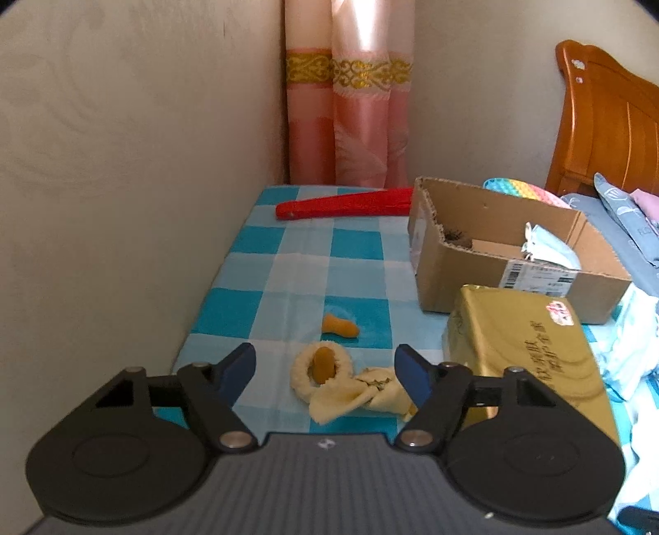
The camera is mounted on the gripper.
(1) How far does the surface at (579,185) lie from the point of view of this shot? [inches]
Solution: 31.2 in
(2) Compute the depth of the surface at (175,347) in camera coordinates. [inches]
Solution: 8.4 in
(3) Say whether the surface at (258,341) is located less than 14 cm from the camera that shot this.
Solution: No
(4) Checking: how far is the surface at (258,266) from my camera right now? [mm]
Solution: 300 mm
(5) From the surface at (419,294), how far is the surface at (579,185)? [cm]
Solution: 105.8 cm
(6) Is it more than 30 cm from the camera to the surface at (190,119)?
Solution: No
